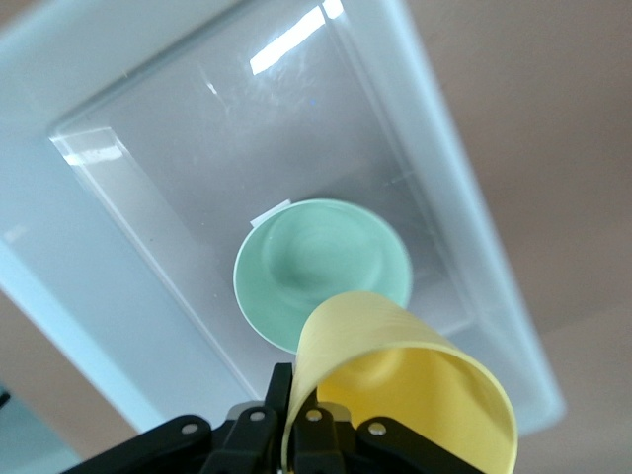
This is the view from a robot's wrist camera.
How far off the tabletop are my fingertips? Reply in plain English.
The fingertips are 14.7 cm off the tabletop.
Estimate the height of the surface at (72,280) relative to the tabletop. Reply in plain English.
The surface at (72,280) is 3.9 cm above the tabletop.
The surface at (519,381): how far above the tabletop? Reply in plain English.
Relative to the tabletop, the height of the surface at (519,381) is 4.3 cm.
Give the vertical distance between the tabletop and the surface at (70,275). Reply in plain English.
The surface at (70,275) is 3.8 cm above the tabletop.
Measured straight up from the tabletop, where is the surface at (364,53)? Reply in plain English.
Relative to the tabletop, the height of the surface at (364,53) is 0.0 cm.
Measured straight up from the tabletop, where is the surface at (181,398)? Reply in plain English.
The surface at (181,398) is 4.7 cm above the tabletop.
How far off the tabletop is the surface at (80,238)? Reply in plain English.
Measured up from the tabletop, the surface at (80,238) is at 1.9 cm.
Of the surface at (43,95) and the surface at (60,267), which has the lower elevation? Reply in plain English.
The one that's lower is the surface at (43,95).
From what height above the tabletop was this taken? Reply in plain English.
The camera is 27.5 cm above the tabletop.
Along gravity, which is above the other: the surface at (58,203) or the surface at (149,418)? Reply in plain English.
The one that's higher is the surface at (149,418).
